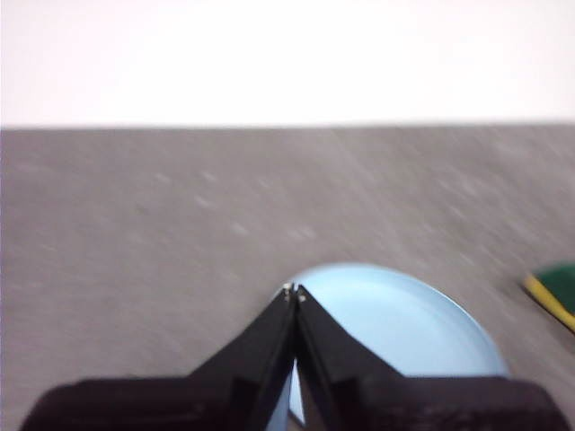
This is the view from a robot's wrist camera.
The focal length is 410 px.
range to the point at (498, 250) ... 525 mm.
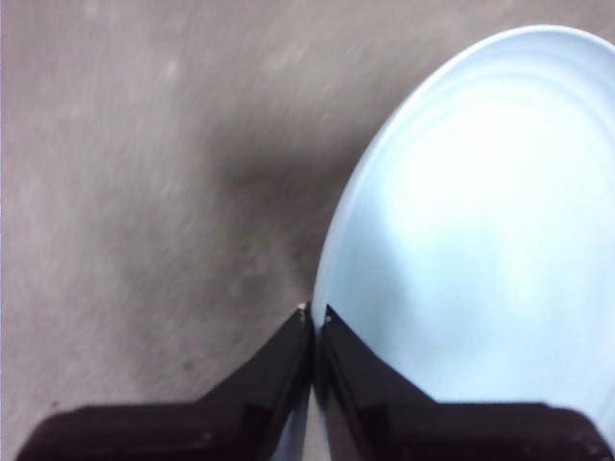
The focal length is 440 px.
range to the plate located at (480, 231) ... 175 mm.
